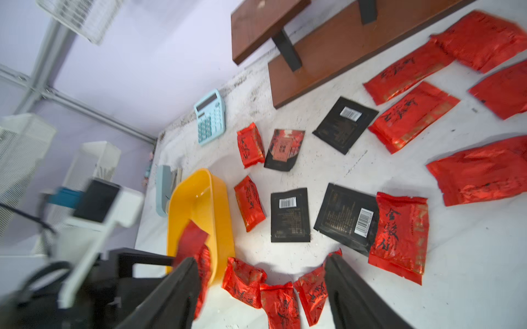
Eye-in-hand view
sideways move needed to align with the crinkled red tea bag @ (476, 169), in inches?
Right 10 in.
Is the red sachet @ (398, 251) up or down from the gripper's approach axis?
Down.
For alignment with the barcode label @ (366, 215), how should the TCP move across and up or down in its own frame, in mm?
Right 155 mm and down 101 mm.
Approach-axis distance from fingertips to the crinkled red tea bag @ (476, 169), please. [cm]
12 cm.
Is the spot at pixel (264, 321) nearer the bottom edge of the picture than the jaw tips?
Yes.
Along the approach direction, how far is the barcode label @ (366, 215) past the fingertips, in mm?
148 mm.
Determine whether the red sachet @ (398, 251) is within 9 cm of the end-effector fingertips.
No.
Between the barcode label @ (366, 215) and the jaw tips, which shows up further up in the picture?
The barcode label @ (366, 215).
